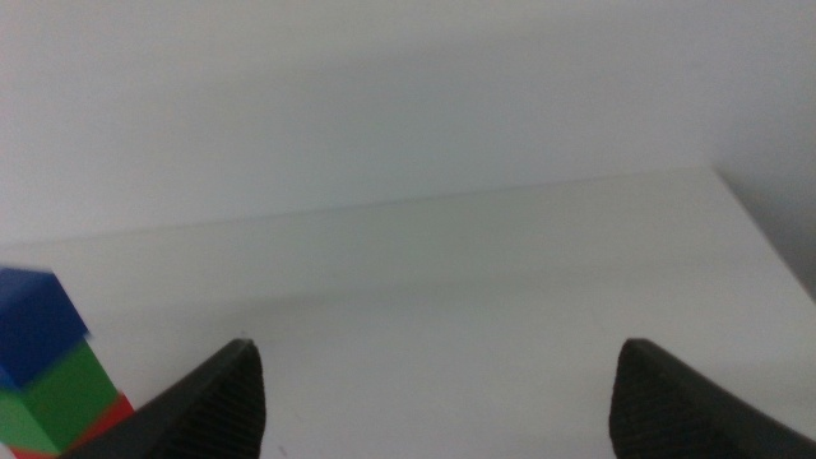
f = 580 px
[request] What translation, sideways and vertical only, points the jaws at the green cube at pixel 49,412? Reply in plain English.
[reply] For the TCP to aim directly at the green cube at pixel 49,412, the required in-plane correction is 21.8 cm left and 14.8 cm down.
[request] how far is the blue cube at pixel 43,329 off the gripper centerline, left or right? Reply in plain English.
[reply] The TCP must translate sideways to align with the blue cube at pixel 43,329, by 21.7 cm left.
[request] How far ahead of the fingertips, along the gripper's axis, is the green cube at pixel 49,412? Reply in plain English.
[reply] Along where the gripper points, the separation between its tips and the green cube at pixel 49,412 is 18.0 cm.
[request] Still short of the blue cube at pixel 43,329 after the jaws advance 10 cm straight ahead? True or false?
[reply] True
